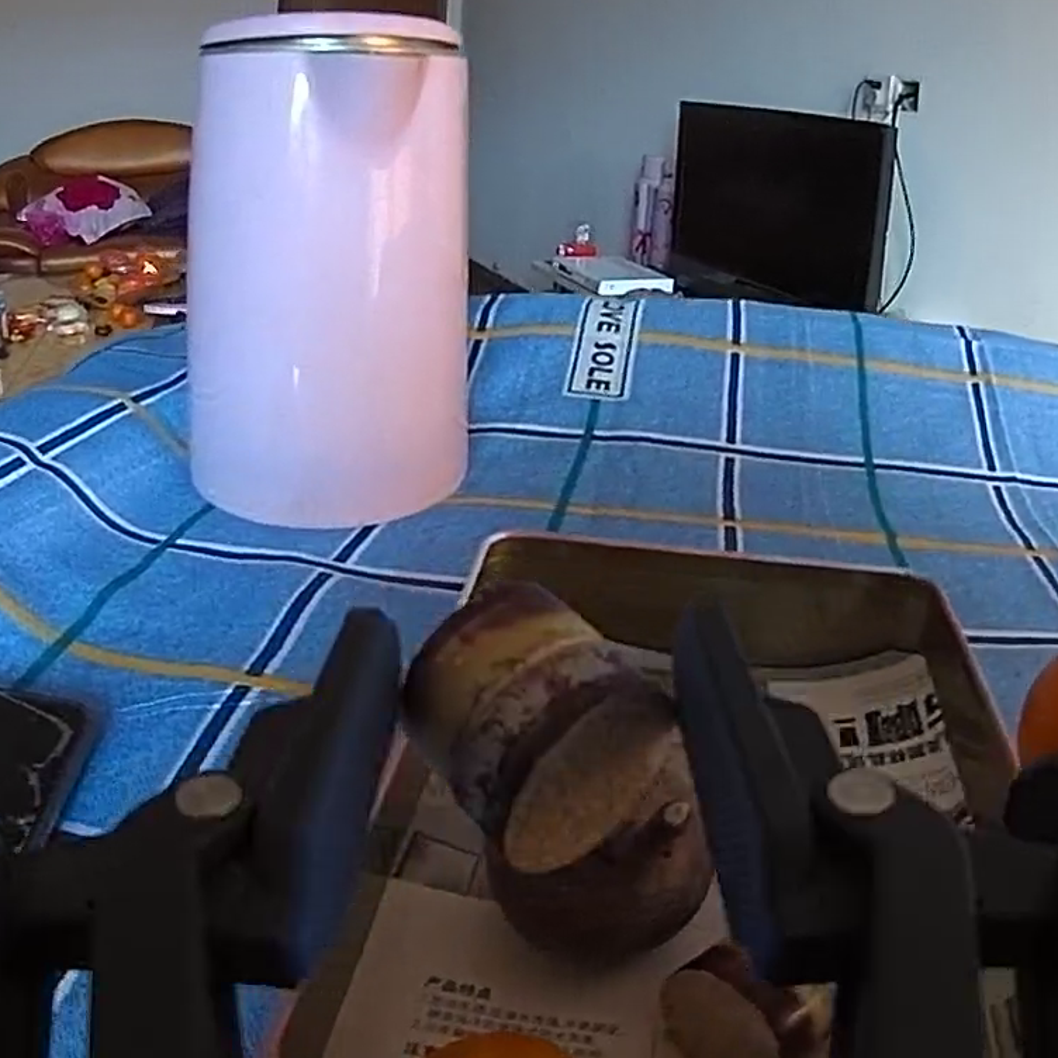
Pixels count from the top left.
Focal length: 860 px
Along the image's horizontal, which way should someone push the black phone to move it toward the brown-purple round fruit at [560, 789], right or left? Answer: Right
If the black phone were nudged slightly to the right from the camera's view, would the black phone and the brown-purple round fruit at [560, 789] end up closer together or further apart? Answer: Closer together
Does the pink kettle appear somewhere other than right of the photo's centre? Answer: Yes
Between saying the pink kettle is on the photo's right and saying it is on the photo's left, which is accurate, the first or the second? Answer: The second
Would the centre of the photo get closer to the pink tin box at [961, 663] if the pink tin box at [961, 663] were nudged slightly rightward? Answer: No
